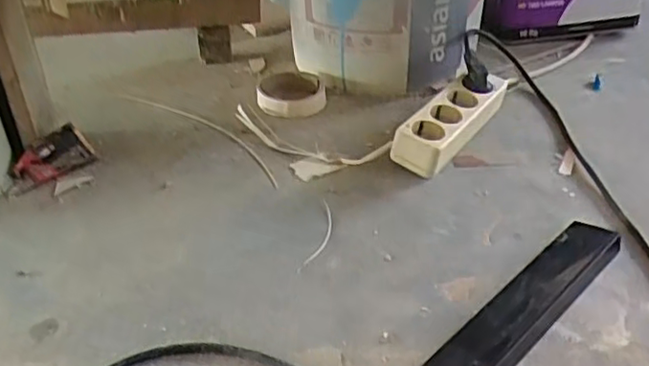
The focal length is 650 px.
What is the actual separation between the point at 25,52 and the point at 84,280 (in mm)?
275

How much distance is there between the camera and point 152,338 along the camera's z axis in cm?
53.0

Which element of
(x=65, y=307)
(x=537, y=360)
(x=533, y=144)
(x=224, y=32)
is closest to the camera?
(x=537, y=360)

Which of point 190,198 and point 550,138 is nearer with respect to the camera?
point 190,198

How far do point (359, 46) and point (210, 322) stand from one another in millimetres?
441

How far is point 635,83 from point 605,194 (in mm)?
307

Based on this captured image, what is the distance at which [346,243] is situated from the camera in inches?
24.46

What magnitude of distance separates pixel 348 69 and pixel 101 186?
1.150 feet

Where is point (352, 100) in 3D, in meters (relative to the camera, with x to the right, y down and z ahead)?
(0.037, -0.109, 0.857)

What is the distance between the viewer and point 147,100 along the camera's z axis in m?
0.876

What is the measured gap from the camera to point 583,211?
65.0cm

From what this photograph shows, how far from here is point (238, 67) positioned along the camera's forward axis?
0.975 metres

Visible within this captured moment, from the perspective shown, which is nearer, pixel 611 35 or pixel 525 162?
pixel 525 162

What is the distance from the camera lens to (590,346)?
0.511m

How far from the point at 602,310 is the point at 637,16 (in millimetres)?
627

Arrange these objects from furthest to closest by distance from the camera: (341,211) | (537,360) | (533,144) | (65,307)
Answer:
1. (533,144)
2. (341,211)
3. (65,307)
4. (537,360)

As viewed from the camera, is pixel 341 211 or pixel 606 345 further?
pixel 341 211

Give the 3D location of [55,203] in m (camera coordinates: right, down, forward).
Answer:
(-0.284, 0.022, 0.683)

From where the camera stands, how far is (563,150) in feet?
2.448

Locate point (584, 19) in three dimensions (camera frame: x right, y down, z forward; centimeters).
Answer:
(38.7, -24.3, 96.7)

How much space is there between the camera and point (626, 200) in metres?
0.650

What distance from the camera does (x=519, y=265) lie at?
23.11 inches

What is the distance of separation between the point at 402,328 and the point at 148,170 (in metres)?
0.353
